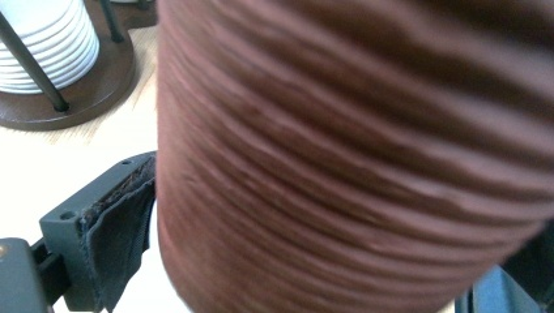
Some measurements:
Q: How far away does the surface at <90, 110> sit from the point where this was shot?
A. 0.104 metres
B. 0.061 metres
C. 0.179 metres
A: C. 0.179 metres
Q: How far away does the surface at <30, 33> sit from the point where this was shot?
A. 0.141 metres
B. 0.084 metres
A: A. 0.141 metres
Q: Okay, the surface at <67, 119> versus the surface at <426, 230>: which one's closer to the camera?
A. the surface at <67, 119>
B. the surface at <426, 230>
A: B. the surface at <426, 230>
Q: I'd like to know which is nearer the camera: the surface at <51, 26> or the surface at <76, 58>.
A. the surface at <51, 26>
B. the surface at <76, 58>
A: A. the surface at <51, 26>
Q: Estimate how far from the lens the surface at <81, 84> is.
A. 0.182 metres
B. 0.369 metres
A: A. 0.182 metres
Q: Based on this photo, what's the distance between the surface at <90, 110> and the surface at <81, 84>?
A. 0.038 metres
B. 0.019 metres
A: B. 0.019 metres
